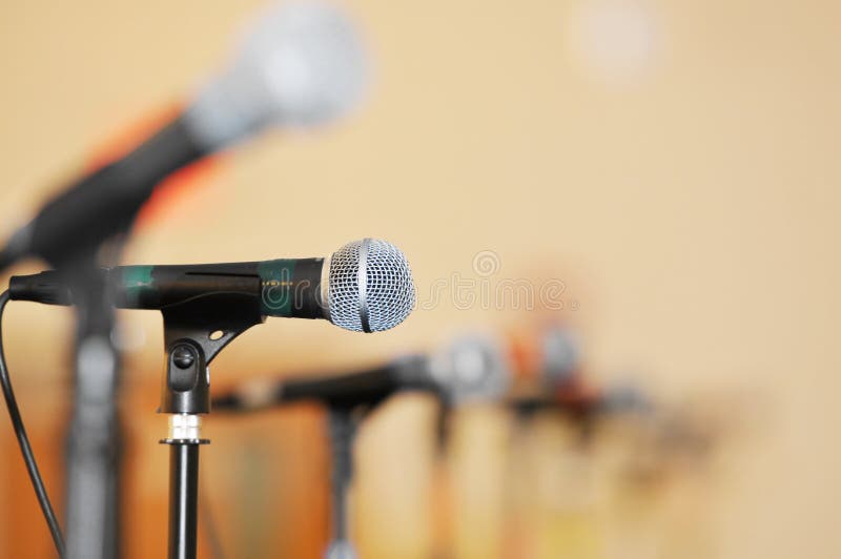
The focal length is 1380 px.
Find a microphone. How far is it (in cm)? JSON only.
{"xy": [261, 286], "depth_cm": 77.3}
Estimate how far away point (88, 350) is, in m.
0.745
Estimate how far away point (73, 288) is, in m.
0.756
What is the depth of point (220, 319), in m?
0.774
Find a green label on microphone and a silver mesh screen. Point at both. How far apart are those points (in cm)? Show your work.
Green label on microphone: at (277, 287), depth: about 77.1 cm
Silver mesh screen: at (375, 288), depth: about 76.2 cm
Gap in the image plane: about 5.6 cm
Depth gap = 77.1 - 76.2 = 0.9 cm
Straight-line distance = sqrt(gap in the image plane^2 + depth gap^2) = sqrt(5.6^2 + 0.9^2) = 5.7 cm
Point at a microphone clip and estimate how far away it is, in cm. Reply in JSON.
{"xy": [200, 346], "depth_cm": 77.0}
